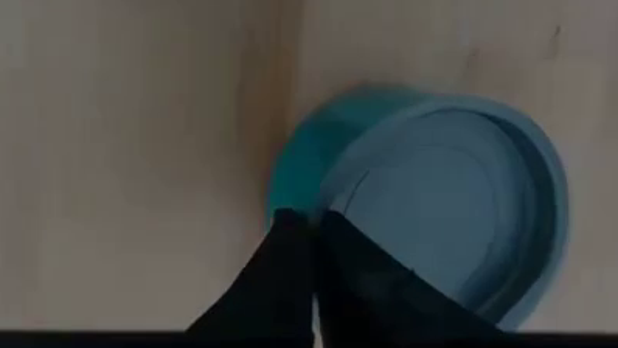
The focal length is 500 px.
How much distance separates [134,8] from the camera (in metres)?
0.118

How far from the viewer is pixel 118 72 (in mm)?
121

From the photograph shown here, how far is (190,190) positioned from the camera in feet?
0.440

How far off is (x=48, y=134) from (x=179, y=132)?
33 mm

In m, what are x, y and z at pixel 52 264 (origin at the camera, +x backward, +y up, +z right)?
(-0.132, -0.025, -0.070)

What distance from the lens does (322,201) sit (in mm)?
110

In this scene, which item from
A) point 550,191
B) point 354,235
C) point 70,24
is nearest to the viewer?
point 354,235

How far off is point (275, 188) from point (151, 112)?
38mm

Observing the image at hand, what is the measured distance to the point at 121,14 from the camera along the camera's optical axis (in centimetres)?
11.8

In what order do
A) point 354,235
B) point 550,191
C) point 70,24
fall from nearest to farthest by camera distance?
point 354,235, point 70,24, point 550,191

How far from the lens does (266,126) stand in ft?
0.438

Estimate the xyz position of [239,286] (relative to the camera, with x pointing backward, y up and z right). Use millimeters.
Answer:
(-71, -16, -10)

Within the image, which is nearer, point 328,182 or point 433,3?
point 328,182

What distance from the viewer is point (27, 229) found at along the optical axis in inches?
5.03

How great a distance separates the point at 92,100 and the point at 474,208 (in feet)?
0.336

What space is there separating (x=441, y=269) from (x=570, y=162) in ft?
0.181

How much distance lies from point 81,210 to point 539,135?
0.121 metres

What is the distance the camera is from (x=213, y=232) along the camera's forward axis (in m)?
0.139

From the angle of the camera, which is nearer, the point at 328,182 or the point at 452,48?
the point at 328,182

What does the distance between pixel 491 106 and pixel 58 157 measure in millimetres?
109

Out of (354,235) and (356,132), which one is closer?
(354,235)

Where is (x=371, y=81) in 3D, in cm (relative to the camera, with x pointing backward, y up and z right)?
(-13.6, 2.5, 1.7)

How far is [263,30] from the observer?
0.126 metres
